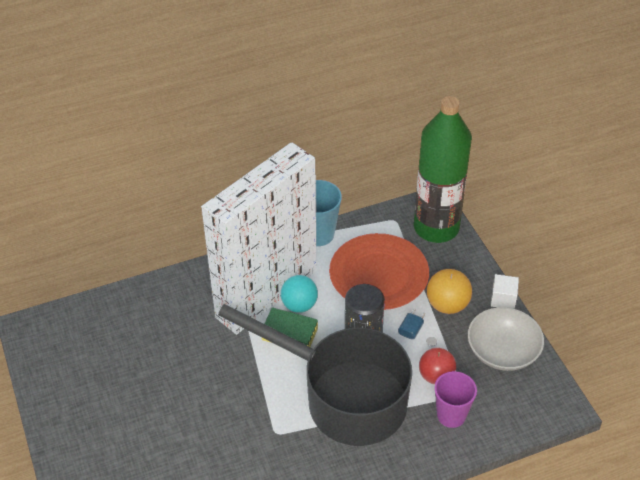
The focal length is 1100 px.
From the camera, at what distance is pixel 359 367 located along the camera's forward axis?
187.1 centimetres

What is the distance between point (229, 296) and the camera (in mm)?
1851

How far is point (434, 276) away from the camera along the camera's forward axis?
6.331 ft

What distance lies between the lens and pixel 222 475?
1741 mm

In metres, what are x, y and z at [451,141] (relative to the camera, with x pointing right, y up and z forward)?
(0.225, 0.169, 1.881)

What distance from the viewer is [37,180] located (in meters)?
3.473

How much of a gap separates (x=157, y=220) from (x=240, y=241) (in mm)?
1633

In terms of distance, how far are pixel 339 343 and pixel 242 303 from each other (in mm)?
183

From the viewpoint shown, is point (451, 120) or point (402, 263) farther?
point (402, 263)

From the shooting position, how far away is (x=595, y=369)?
2.986 metres

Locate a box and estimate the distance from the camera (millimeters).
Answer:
(262, 233), 1805 millimeters

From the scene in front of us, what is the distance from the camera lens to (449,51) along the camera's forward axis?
3.886 m

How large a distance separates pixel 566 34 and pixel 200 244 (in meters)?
1.593

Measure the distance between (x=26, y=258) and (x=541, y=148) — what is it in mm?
1653

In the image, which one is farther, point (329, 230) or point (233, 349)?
point (329, 230)

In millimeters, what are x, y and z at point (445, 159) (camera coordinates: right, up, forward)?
(217, 139, 1899)

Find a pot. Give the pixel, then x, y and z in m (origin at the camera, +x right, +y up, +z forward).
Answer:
[347, 379], at (0.046, -0.235, 1.855)

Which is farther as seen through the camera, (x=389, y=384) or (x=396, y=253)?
(x=396, y=253)

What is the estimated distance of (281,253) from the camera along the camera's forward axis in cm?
188.7
